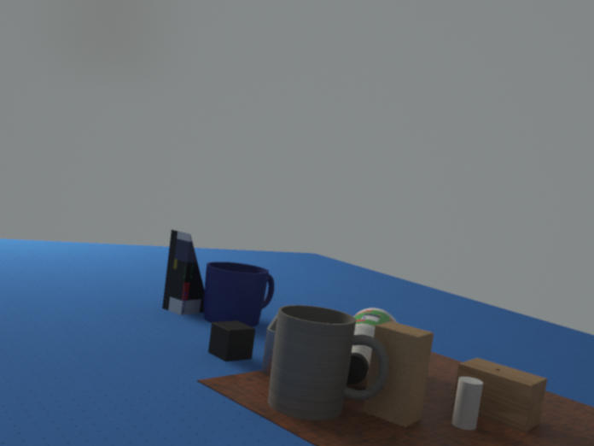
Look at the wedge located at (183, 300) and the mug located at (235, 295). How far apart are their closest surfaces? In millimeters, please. 10 mm
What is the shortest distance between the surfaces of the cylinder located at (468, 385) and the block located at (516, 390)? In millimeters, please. 28 mm
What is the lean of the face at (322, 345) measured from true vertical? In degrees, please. 0°
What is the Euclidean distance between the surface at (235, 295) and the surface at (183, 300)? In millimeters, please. 90 mm
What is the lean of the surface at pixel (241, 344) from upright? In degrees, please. 0°
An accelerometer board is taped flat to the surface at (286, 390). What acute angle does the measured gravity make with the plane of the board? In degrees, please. 2°
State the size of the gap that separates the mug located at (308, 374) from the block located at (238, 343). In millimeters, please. 109 mm
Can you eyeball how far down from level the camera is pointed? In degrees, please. 4°
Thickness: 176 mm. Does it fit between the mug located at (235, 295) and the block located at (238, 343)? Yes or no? no
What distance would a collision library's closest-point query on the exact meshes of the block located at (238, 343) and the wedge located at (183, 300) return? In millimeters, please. 174 mm
